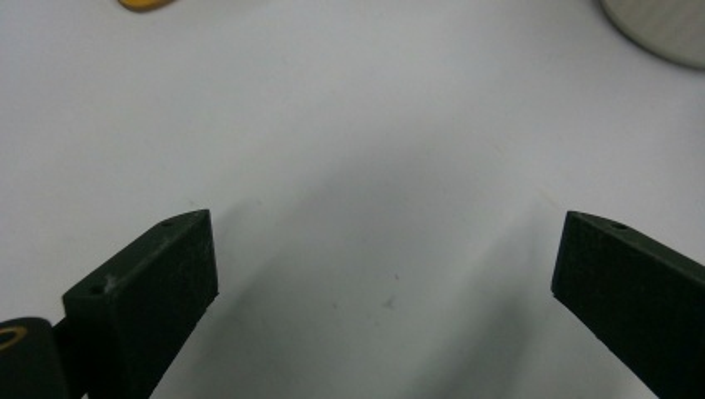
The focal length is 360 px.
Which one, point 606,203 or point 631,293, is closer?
point 631,293

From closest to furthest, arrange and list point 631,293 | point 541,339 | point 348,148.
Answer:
point 631,293 < point 541,339 < point 348,148

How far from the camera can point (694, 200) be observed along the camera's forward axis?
4.82 inches

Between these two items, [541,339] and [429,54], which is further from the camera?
[429,54]

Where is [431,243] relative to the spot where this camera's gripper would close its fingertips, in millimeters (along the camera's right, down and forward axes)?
(15, 6, 0)

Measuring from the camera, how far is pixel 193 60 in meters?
0.141

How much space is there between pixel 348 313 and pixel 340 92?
0.080m

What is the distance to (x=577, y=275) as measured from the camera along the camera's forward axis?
0.080 m

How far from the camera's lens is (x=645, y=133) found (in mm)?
133

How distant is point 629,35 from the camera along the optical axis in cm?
15.2

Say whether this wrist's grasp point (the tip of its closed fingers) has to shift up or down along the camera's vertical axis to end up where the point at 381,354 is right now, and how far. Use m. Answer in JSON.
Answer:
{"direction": "down", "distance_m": 0.036}

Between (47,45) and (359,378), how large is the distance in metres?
0.171

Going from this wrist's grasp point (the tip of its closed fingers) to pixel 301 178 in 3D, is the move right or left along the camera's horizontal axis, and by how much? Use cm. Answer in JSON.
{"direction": "left", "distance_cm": 2.7}

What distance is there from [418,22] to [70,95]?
139 mm

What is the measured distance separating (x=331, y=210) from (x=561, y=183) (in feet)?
0.260

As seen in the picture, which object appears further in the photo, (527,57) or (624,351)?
(527,57)

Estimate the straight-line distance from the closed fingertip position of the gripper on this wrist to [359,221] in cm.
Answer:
0.8

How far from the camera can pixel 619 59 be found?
0.148 m

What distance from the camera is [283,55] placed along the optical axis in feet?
0.470

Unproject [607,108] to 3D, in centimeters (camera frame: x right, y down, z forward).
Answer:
(9.8, -3.5, 13.7)

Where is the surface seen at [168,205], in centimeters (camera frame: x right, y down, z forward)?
(-6.0, 0.2, 11.7)

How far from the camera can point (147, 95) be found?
0.439 ft

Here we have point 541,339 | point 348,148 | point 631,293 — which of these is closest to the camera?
point 631,293

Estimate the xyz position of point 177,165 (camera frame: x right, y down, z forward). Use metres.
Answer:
(-0.060, -0.012, 0.123)

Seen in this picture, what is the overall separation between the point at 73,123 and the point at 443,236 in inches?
5.32

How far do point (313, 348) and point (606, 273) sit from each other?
2.90 inches

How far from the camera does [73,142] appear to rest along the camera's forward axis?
0.410ft
